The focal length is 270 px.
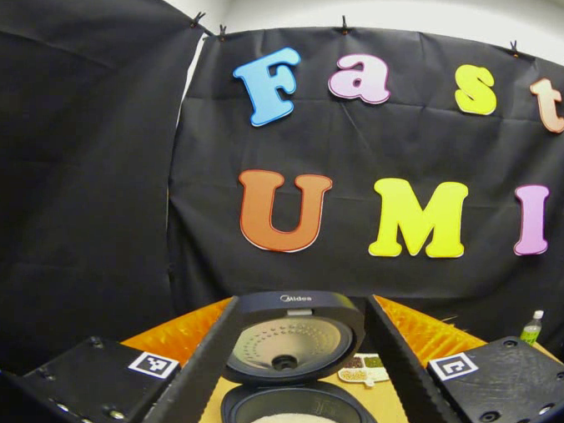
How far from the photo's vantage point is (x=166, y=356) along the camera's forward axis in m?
0.086

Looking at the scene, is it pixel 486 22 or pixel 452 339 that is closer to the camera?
pixel 452 339

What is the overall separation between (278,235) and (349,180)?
0.327 metres

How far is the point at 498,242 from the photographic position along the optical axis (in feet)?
2.366

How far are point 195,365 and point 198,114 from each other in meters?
1.090

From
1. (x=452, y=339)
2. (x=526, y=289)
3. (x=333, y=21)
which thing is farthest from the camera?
(x=333, y=21)

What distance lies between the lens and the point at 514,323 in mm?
678

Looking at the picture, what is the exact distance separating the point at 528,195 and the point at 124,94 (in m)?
1.535

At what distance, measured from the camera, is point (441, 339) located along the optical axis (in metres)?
0.090

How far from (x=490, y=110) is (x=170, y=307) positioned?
5.139ft

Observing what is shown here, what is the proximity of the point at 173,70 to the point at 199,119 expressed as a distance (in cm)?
28.1

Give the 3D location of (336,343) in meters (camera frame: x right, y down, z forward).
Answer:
(0.081, 0.250, 0.386)

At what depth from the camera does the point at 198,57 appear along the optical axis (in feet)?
3.290

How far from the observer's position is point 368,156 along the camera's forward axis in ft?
2.866

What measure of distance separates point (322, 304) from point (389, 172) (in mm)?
694

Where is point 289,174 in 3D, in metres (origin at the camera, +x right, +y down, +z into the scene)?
(0.024, -0.146, 0.930)

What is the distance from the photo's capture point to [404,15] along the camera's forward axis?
2.793 ft

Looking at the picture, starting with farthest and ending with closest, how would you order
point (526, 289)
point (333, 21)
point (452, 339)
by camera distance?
point (333, 21)
point (526, 289)
point (452, 339)

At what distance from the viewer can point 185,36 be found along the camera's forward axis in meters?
0.884

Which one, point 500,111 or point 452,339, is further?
point 500,111

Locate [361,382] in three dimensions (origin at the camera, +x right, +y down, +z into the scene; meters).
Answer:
(0.193, 0.544, 0.566)

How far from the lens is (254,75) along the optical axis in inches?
37.80

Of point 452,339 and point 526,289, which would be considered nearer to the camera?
point 452,339
